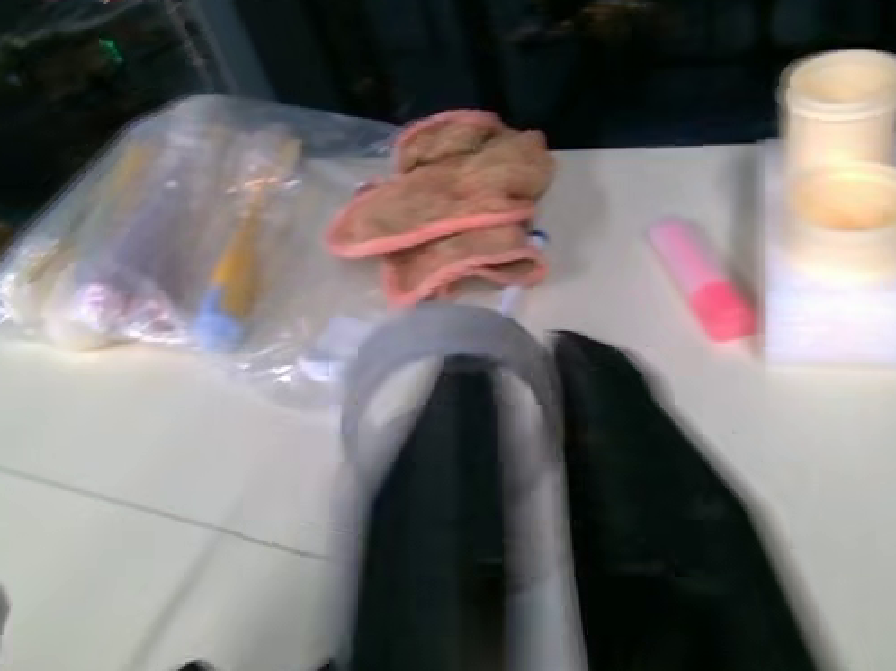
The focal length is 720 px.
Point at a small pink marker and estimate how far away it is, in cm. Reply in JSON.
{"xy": [700, 277], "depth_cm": 42.0}
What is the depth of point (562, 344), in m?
0.09
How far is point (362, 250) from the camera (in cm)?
50.5
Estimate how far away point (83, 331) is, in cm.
53.4
